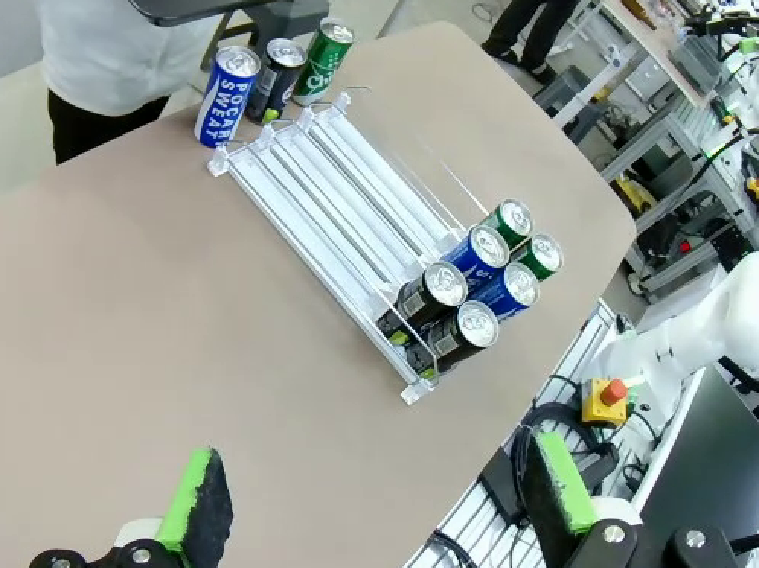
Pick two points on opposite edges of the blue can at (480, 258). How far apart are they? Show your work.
True size ≈ 5.2 cm
Opposite edges: (462, 240), (496, 274)
Apparent size = √((496 − 462)² + (274 − 240)²) = 48 px
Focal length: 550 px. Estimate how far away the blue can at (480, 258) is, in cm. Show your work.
Distance = focal length × true size / apparent size = 550 × 5.2 / 48 = 59.6 cm
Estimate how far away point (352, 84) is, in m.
0.828
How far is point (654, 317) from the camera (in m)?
2.251
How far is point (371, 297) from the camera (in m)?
0.671
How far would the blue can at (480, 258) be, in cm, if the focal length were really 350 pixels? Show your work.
Distance = focal length × true size / apparent size = 350 × 5.2 / 48 = 37.9 cm
